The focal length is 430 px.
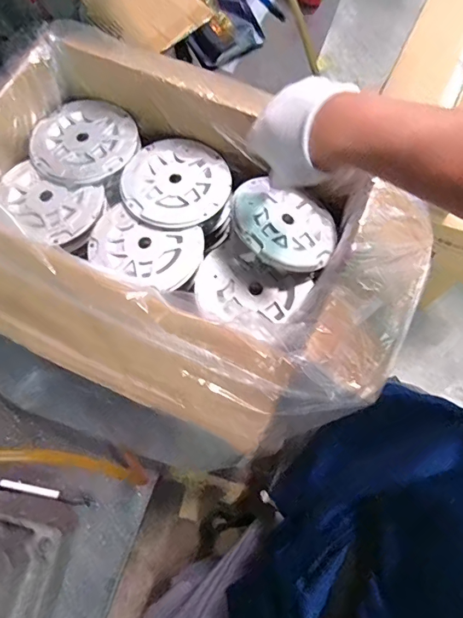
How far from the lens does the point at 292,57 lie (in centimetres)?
84.2

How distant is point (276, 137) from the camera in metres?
0.36

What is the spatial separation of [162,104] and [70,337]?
31.2 cm

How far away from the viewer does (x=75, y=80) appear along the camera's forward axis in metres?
0.57

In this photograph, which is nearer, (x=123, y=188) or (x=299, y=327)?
(x=299, y=327)

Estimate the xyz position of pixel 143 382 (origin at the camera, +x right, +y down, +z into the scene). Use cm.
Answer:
(-9.4, 7.9, 46.6)

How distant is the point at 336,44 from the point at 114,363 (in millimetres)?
1683

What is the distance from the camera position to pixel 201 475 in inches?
43.61

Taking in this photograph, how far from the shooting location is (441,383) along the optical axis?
1305 mm

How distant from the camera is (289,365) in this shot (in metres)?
0.41

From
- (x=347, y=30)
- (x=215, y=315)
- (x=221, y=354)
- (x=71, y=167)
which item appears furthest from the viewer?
(x=347, y=30)

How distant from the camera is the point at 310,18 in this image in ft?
2.77

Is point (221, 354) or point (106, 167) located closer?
point (221, 354)

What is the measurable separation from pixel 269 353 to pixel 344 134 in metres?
0.20

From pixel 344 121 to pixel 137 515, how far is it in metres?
0.52

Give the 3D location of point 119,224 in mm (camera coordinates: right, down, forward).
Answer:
(-139, -105, 537)

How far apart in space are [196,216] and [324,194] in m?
0.18

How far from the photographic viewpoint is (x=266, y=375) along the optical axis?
0.43 meters

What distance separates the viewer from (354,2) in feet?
5.52

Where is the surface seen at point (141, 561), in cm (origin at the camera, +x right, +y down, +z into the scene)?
(-18.9, 52.9, 90.9)

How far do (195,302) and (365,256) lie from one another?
0.19 m

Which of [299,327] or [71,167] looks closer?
[299,327]

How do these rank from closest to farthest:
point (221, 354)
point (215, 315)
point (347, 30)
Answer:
point (221, 354) < point (215, 315) < point (347, 30)
